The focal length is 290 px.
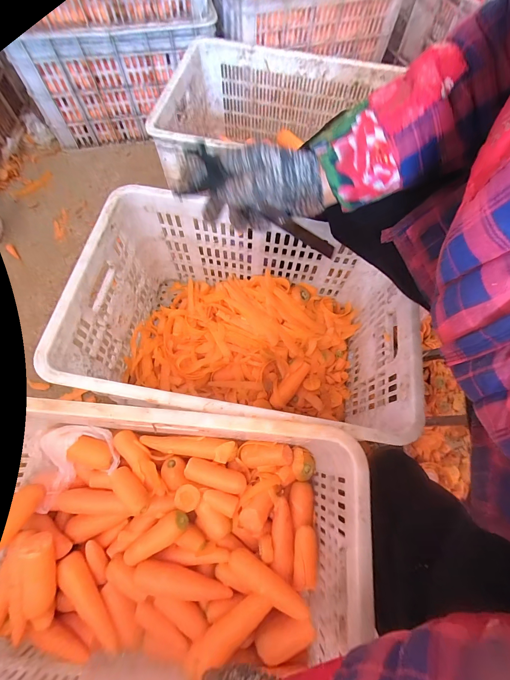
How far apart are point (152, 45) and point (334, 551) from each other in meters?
1.10

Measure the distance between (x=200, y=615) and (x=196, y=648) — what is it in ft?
0.14

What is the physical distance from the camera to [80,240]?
791 mm

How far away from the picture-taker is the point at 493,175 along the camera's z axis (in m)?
0.16

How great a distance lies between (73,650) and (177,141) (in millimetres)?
859

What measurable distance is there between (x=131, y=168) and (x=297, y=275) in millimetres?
651

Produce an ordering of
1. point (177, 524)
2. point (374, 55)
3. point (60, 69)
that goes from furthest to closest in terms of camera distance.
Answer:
point (374, 55) > point (60, 69) > point (177, 524)

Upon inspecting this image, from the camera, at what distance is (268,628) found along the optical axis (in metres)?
0.42

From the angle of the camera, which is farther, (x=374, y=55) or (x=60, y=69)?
(x=374, y=55)

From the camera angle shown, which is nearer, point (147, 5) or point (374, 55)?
point (147, 5)

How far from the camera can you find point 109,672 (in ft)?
1.35

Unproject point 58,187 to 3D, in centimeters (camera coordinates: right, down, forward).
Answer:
(-57.4, -44.6, 84.9)

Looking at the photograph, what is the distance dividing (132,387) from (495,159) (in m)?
0.40

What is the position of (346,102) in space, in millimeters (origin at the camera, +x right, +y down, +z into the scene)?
(230, -595, 728)

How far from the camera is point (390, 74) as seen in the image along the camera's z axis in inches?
26.44

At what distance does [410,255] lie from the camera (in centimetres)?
34.4

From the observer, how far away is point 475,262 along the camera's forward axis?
0.19 m

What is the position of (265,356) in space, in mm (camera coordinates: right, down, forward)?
(23, 35, 602)

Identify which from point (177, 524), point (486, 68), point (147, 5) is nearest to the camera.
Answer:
point (486, 68)

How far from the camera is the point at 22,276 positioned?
0.74 meters

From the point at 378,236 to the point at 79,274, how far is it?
1.440 ft

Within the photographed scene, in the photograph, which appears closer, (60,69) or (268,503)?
(268,503)

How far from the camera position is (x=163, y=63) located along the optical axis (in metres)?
0.74
